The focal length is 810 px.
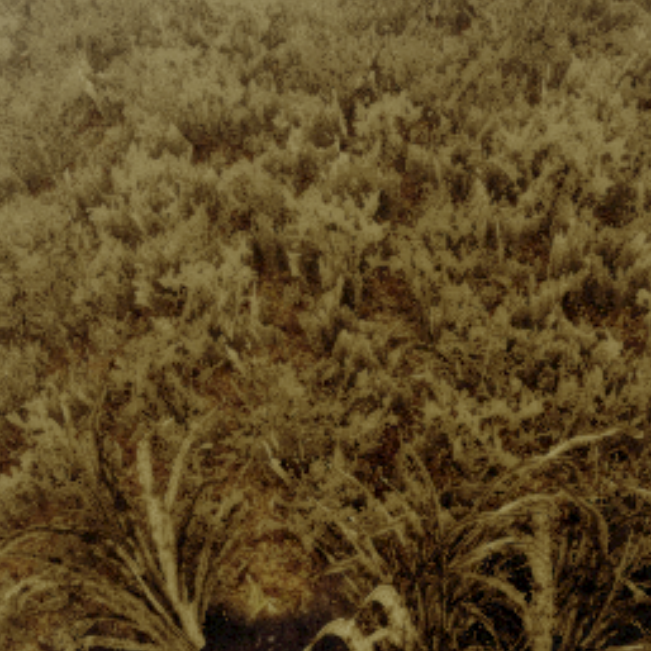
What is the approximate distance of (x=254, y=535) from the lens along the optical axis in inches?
163

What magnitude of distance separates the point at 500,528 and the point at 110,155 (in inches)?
191

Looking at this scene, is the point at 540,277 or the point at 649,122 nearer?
the point at 540,277

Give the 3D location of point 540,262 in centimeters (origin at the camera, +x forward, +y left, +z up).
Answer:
(510, -119, 35)

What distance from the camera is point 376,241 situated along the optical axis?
4.75 meters

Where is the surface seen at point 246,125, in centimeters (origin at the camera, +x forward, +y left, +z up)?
(625, 64, 151)

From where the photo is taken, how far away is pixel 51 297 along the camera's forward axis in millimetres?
4909

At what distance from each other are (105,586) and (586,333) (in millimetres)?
2936

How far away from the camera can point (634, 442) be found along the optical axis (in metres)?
4.31

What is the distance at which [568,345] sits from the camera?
446 cm

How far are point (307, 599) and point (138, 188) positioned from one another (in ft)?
10.6

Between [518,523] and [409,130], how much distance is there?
3150 mm

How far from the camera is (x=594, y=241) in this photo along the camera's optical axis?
4.90 metres

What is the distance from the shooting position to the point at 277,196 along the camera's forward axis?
5.59 metres

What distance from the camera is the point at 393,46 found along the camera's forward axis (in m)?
6.30

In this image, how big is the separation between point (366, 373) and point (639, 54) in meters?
3.19

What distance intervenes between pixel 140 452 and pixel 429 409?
1.73 metres

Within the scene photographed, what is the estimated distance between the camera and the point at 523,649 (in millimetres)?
2790

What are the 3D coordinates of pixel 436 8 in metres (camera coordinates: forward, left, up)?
(6.71, -0.78, 2.43)
